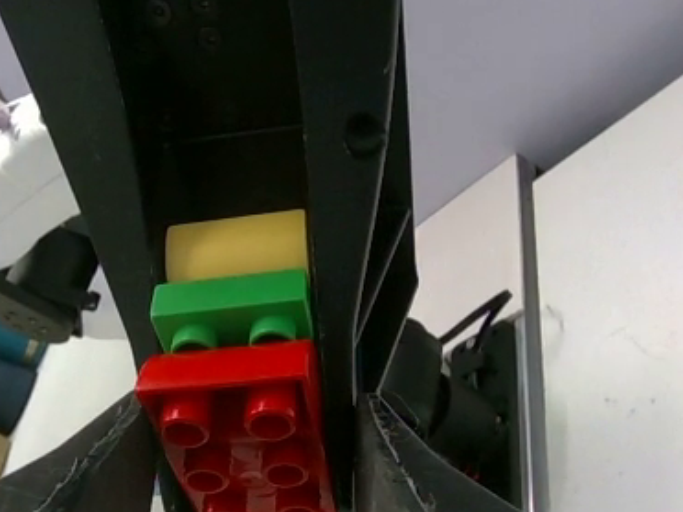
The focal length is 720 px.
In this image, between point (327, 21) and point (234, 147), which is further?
point (234, 147)

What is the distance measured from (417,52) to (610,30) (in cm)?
16.2

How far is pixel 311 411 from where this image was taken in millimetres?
132

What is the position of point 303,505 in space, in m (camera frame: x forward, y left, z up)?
(0.143, 0.008, -0.051)

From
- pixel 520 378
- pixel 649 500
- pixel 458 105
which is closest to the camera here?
pixel 649 500

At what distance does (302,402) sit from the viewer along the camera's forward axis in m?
0.131

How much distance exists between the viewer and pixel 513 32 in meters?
0.653

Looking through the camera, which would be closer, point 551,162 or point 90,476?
point 90,476

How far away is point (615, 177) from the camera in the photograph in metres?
0.622

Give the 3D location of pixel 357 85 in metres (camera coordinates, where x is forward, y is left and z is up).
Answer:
(0.143, -0.003, 0.033)

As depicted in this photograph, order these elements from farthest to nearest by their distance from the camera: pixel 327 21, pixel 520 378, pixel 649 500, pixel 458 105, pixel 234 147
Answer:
pixel 458 105 → pixel 520 378 → pixel 649 500 → pixel 234 147 → pixel 327 21

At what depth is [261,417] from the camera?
129 mm

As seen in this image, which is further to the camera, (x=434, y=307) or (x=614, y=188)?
(x=434, y=307)

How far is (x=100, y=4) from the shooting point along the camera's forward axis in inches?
5.52

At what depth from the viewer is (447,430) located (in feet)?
1.773

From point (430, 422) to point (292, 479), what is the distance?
0.403 meters

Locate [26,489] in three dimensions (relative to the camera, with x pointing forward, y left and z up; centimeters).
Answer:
(8.5, 4.0, -2.9)

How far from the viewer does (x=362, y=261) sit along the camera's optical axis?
0.494ft

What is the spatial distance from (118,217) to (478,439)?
458mm

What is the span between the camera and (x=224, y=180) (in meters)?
0.177

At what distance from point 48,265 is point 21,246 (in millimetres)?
36

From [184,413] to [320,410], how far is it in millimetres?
27

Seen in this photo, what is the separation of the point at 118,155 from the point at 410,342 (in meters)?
0.395
